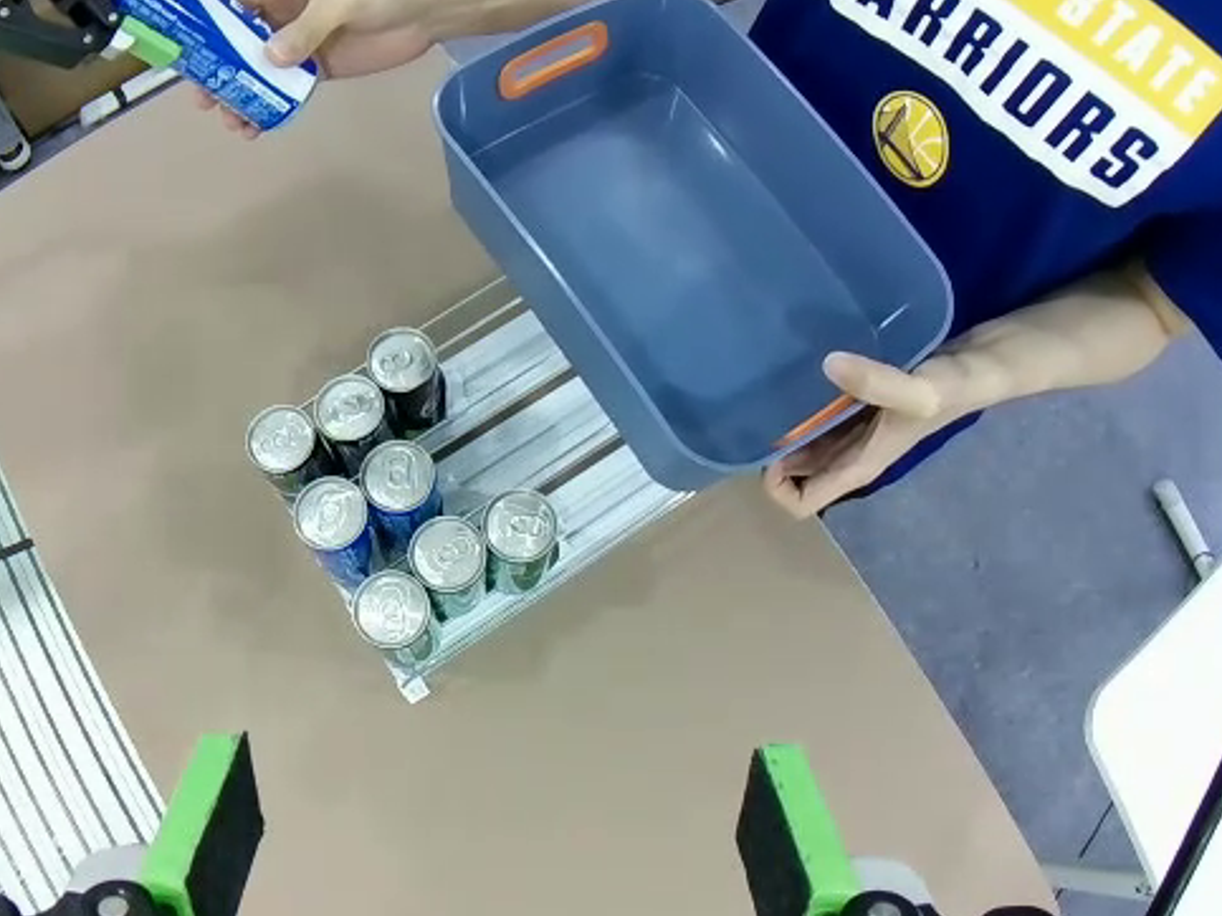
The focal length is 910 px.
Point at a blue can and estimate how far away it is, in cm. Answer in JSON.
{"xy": [398, 471], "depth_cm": 62.1}
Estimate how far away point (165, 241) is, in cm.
83.5
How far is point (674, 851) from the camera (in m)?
0.684
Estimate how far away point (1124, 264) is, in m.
0.507
